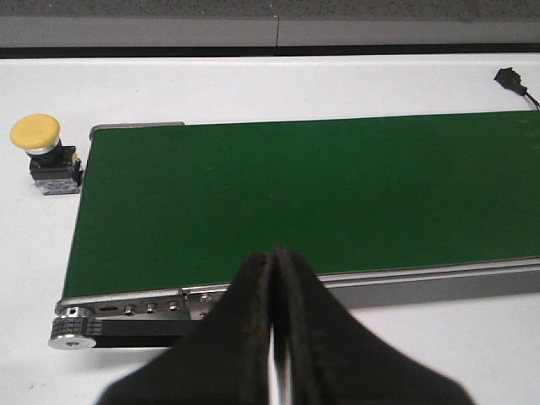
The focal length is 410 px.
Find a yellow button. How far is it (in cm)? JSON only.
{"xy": [36, 131], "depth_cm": 34.5}
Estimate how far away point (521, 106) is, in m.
0.505
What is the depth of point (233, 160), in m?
0.347
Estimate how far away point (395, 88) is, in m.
0.515
